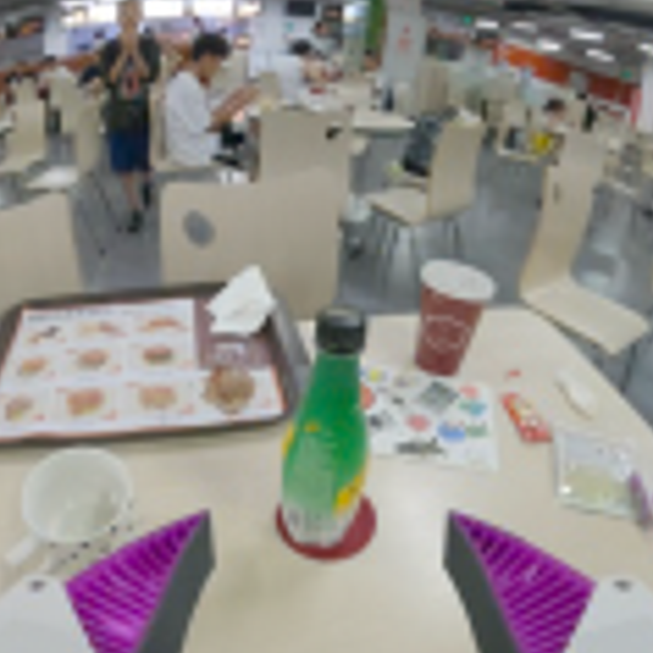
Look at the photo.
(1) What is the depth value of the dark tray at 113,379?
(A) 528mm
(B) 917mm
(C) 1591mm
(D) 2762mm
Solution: (A)
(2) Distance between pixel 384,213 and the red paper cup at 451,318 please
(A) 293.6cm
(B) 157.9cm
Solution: (B)
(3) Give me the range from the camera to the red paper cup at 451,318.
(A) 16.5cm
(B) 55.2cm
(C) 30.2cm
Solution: (B)
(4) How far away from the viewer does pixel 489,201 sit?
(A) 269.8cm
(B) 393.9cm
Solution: (B)
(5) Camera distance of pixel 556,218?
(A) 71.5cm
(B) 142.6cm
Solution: (B)
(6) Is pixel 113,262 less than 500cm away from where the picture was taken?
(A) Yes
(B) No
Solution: (A)
